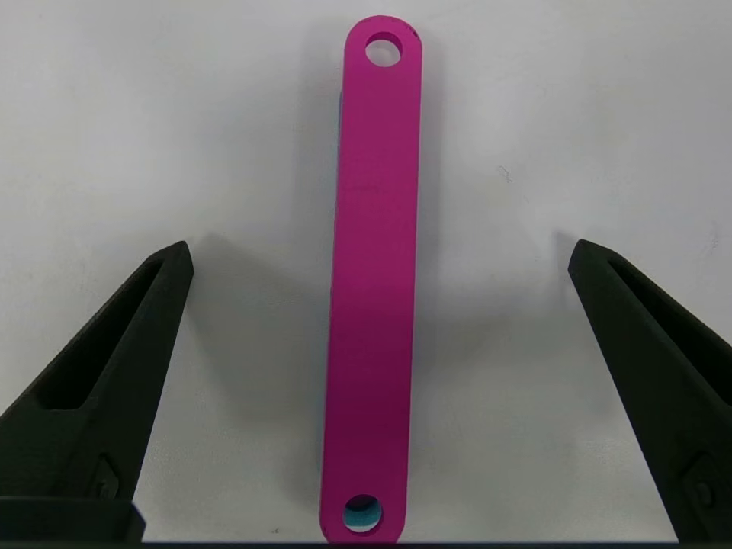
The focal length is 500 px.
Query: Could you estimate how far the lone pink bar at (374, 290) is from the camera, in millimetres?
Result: Approximately 120 mm
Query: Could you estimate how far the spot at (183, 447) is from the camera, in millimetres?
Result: Approximately 124 mm
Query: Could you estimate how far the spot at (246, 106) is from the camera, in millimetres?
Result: Approximately 139 mm
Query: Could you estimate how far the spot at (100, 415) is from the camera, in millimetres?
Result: Approximately 76 mm
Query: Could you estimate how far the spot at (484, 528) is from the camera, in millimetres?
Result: Approximately 129 mm
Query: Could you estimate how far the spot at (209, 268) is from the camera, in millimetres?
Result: Approximately 131 mm
